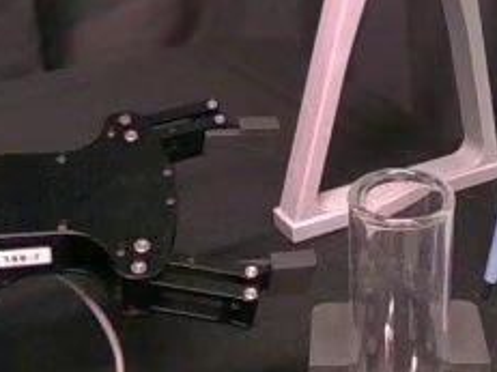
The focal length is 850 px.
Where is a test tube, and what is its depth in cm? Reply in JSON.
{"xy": [401, 205], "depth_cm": 14.6}
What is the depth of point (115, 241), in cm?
32.3
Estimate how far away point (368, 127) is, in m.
0.658
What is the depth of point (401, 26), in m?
0.941
